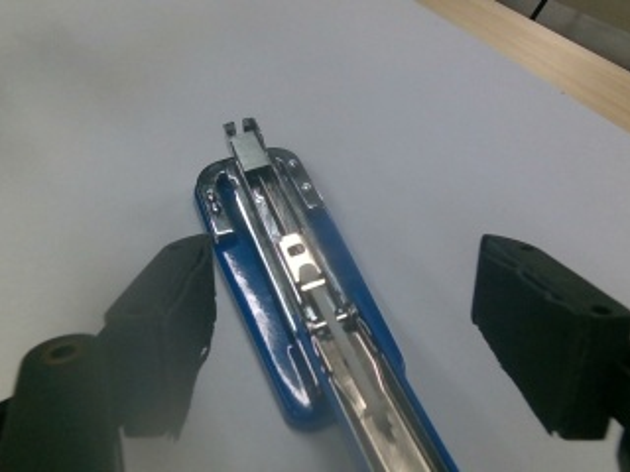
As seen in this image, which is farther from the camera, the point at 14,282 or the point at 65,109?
the point at 65,109

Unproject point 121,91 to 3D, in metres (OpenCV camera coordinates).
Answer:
(-0.126, -0.094, 0.273)

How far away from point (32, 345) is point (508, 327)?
0.582ft

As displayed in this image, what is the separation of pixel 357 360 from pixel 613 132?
0.227 meters

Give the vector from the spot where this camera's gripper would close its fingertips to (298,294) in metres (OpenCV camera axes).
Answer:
(-0.013, 0.014, 0.040)

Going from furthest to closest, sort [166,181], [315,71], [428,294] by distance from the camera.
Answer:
[315,71] > [166,181] > [428,294]

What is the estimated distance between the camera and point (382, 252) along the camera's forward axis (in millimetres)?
202

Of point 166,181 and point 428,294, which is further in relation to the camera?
point 166,181

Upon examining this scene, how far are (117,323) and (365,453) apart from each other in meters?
0.086

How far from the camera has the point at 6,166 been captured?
0.757ft

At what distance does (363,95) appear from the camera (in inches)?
10.81

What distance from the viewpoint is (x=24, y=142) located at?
24.3cm

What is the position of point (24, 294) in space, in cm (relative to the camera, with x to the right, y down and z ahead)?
(-12.8, 2.5, 18.4)

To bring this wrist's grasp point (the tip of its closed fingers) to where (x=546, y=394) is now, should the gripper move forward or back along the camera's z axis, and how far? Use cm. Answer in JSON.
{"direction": "back", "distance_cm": 3.7}

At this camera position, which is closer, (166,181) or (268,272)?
(268,272)

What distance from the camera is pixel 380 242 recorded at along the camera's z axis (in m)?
0.205

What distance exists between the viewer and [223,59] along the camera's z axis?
0.297 metres

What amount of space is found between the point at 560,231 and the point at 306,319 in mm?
142

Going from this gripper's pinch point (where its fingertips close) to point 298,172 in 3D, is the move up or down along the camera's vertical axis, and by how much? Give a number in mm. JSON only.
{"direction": "up", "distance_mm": 37}

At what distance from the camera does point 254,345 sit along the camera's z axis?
172 mm

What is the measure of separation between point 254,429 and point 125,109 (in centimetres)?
20.8

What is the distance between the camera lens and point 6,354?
16.8 cm

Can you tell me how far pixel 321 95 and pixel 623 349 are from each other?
237mm

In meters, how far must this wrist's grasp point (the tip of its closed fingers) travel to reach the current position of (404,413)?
0.052

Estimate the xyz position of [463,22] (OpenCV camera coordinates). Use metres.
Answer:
(0.130, -0.187, 0.374)

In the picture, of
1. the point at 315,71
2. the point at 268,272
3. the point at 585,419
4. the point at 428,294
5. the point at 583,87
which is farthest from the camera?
the point at 583,87

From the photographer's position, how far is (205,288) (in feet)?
0.281
